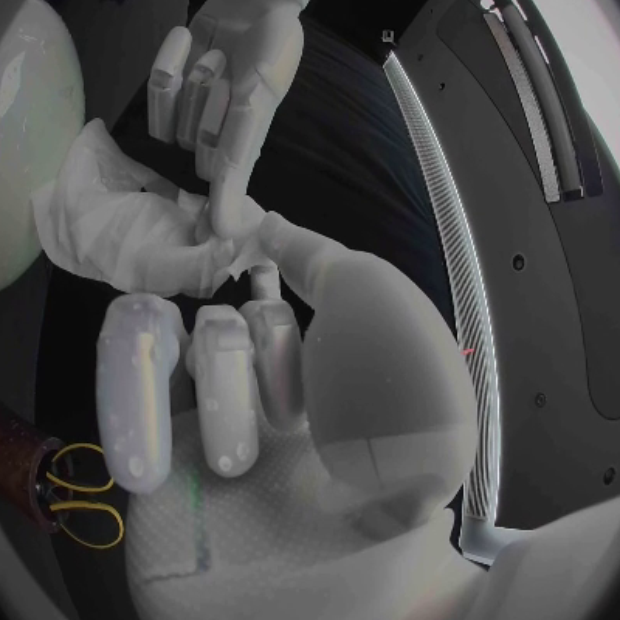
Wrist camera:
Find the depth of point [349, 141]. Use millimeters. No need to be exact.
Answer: 1024 mm
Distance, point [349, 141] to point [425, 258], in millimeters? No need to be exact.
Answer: 750 mm
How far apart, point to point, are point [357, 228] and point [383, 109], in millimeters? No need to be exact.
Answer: 1255 mm
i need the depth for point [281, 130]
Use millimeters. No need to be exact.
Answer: 782 mm
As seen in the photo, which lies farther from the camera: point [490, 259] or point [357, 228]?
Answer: point [490, 259]
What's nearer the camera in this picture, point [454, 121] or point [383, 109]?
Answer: point [454, 121]
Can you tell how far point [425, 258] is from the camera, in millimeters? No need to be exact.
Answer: 1211 mm
